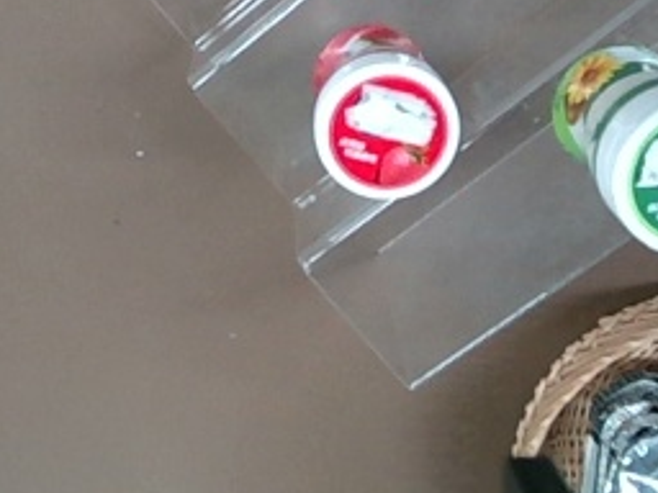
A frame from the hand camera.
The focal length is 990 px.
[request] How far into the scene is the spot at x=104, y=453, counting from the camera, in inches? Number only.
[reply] 24.6
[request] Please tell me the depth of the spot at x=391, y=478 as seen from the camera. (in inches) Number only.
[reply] 25.2
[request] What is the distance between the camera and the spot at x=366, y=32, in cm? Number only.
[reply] 43.1
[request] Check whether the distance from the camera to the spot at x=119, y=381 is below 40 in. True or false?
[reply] true
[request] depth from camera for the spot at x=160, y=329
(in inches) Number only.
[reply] 23.3
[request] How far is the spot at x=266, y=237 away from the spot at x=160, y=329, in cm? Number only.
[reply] 8.6
